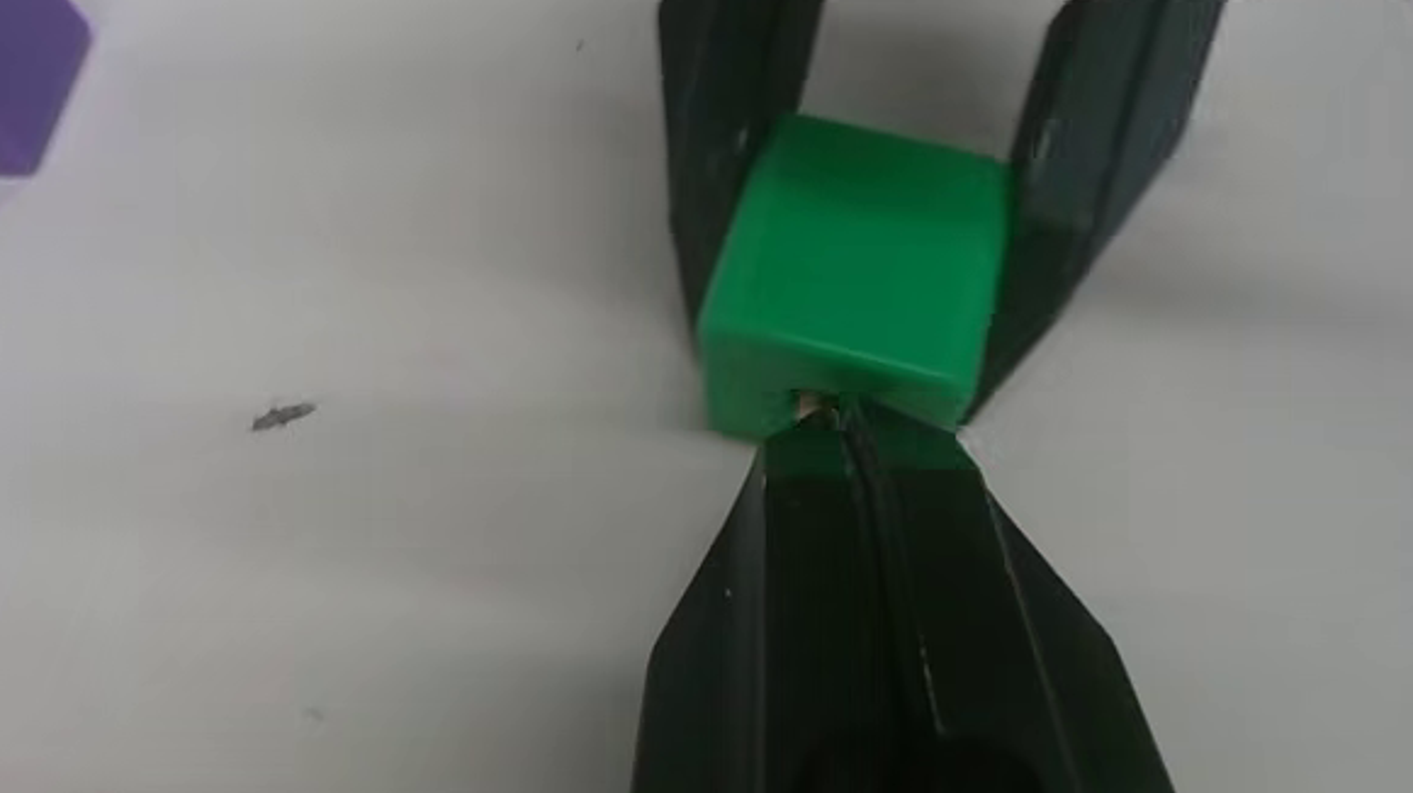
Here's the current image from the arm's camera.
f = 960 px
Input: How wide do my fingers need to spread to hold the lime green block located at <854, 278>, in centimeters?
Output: 2.8
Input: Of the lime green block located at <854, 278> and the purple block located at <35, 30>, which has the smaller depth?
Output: lime green block
